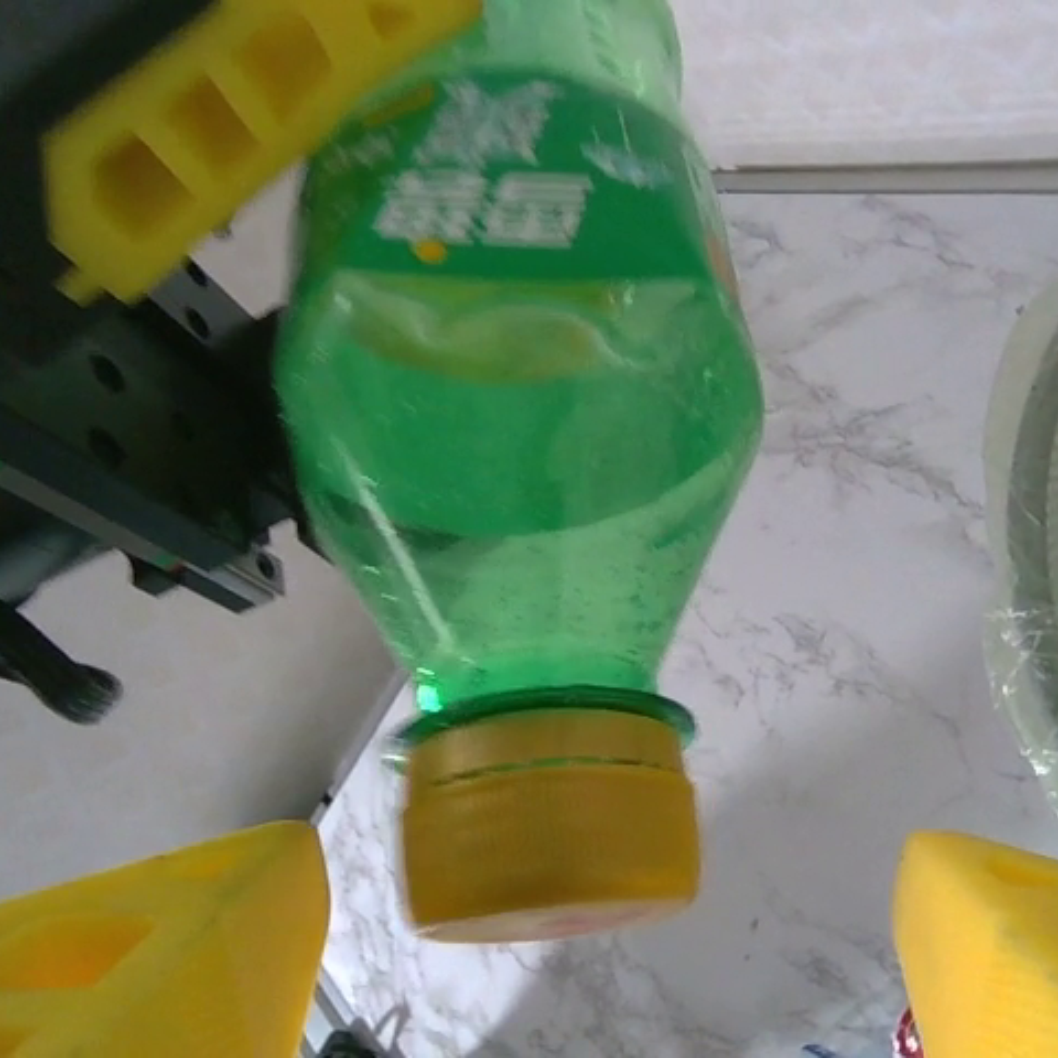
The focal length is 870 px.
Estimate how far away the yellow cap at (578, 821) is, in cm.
10.1
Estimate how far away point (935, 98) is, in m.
0.596
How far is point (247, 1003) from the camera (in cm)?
7.4
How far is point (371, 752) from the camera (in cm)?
70.2
